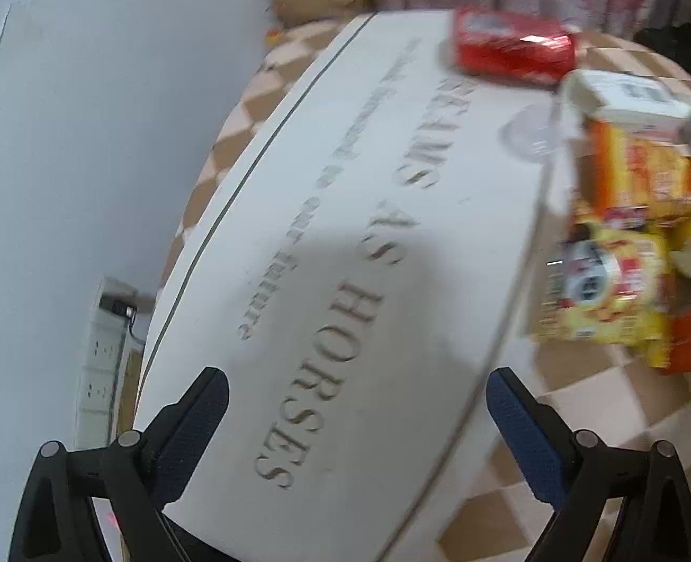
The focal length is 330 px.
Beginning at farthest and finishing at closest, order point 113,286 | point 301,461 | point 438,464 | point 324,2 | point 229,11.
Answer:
point 324,2 > point 229,11 > point 113,286 > point 301,461 > point 438,464

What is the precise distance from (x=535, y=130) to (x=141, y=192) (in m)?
0.650

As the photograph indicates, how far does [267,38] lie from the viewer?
76.3 centimetres

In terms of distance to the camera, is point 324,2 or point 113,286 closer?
point 113,286

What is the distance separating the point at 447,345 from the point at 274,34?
1.044m

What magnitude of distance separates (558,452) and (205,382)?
0.344 ft

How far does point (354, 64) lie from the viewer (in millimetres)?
283

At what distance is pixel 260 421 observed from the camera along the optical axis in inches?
7.77

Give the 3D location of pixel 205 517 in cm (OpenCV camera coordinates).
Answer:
(-10.9, 18.1, 18.4)

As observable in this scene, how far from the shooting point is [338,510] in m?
0.165

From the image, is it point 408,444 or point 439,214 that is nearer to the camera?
point 408,444

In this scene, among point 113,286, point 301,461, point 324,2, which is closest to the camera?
point 301,461

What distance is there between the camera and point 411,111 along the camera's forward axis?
240 mm

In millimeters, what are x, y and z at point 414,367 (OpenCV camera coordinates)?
(40, 50, 181)

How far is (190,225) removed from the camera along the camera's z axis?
27.3cm

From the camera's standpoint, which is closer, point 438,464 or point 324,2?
point 438,464

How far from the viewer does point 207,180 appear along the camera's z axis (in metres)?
0.286

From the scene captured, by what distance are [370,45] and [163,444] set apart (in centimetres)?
38.0

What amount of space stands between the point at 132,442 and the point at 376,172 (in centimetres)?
22.1

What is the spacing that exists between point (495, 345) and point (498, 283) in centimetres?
3.8

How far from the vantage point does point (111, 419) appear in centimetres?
50.2

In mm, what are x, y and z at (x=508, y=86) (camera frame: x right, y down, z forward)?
(142, -172, 223)

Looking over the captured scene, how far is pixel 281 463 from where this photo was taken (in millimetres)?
184
